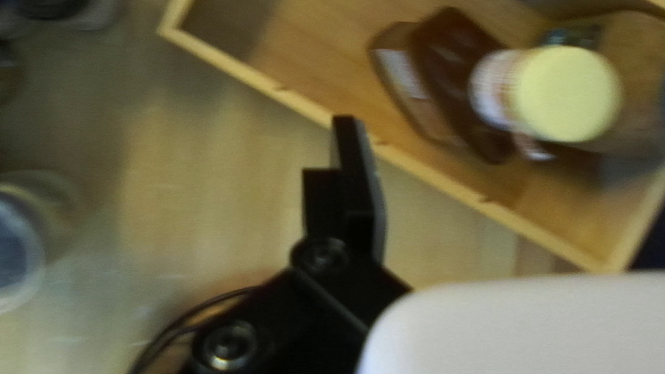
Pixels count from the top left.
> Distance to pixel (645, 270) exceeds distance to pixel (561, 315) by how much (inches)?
Approx. 23.4 inches
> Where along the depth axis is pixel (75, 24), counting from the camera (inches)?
Approx. 13.0 inches
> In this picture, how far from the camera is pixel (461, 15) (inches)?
Approx. 12.3 inches
